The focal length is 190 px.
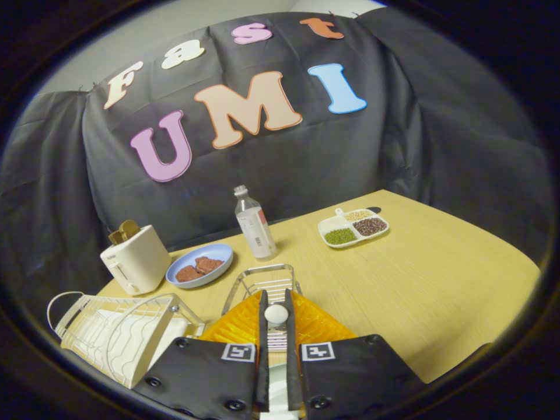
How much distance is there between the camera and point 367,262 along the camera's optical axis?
0.325 meters

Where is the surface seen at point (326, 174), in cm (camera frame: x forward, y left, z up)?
(72.2, -18.4, 16.2)

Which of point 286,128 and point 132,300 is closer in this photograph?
point 132,300

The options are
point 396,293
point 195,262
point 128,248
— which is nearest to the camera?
point 396,293

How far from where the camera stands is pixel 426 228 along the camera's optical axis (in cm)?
33.1

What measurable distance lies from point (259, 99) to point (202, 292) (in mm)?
770

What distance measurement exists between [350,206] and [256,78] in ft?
2.258

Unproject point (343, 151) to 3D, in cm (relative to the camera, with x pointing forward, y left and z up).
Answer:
(69.5, -24.9, 26.7)

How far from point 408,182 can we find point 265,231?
692 millimetres

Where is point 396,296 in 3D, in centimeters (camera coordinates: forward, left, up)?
(22.3, -18.0, -14.9)

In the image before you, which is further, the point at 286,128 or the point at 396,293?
the point at 286,128

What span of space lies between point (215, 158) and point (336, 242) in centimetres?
57.4

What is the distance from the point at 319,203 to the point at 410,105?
73.7 centimetres

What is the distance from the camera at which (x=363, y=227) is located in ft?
1.371

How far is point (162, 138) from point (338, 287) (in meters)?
0.872

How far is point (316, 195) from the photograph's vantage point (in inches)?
29.49

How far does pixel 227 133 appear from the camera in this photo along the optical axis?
0.670m

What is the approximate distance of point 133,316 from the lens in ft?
0.988

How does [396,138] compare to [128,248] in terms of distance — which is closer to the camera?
[128,248]

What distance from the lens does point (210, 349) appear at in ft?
0.196

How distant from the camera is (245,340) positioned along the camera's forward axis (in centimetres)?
7.5

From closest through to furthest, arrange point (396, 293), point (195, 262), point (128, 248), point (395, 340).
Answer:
point (395, 340)
point (396, 293)
point (128, 248)
point (195, 262)

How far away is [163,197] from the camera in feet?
2.408
